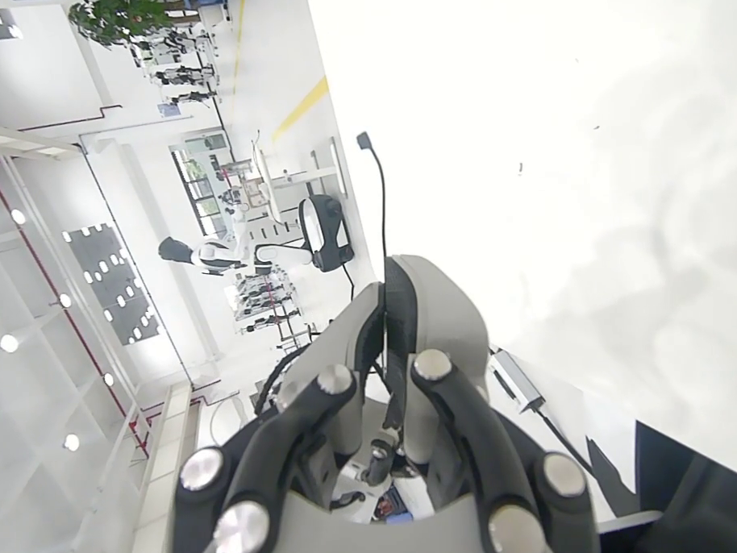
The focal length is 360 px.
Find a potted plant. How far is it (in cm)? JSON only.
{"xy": [116, 14], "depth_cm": 418.1}
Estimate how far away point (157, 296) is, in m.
6.174
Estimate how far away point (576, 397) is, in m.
1.293
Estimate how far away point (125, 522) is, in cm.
533.3
